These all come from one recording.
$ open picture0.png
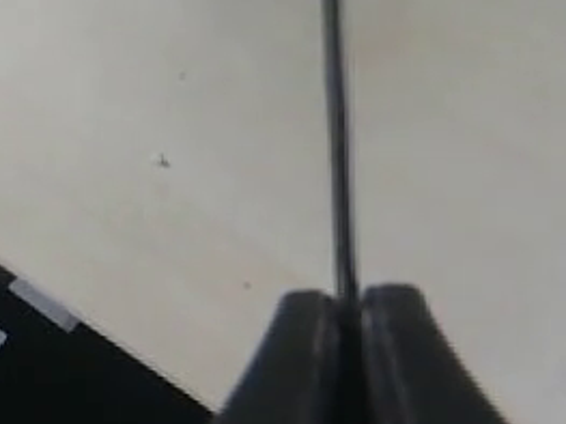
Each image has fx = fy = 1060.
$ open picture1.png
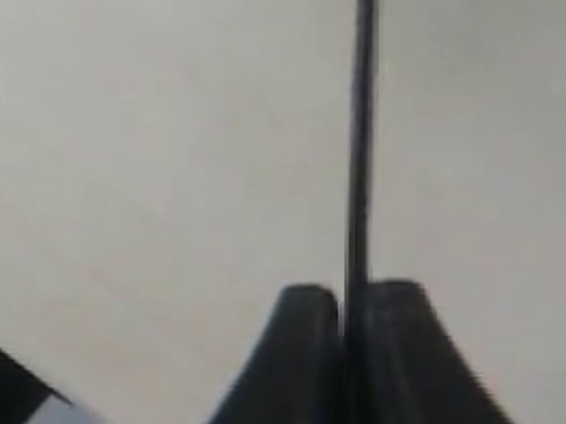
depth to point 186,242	20 cm
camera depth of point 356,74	18 cm
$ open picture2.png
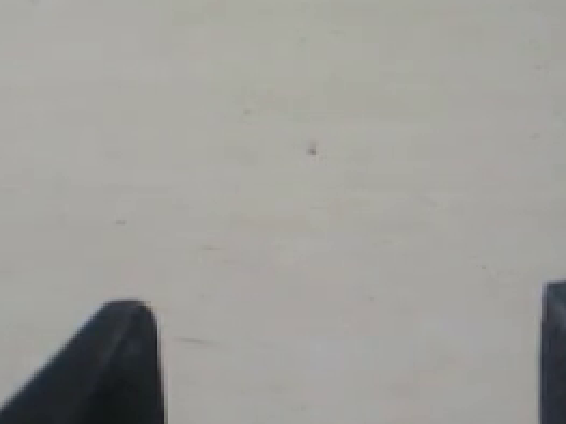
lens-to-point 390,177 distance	36 cm
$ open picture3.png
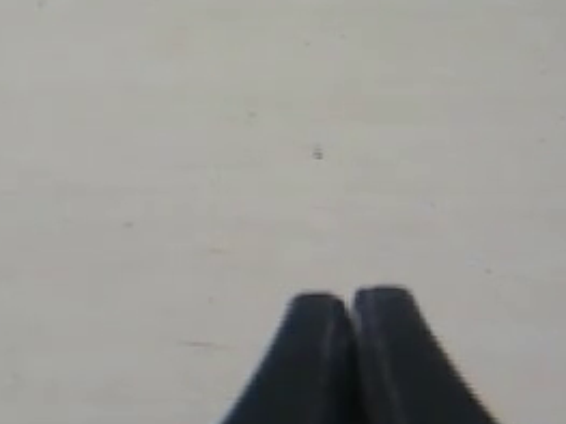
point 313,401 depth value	9 cm
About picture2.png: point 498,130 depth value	38 cm
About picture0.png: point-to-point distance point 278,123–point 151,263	5 cm
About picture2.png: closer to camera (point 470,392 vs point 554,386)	point 554,386
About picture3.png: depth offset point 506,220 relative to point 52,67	-6 cm
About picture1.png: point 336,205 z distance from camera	19 cm
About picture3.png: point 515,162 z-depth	37 cm
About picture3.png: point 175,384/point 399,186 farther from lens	point 399,186
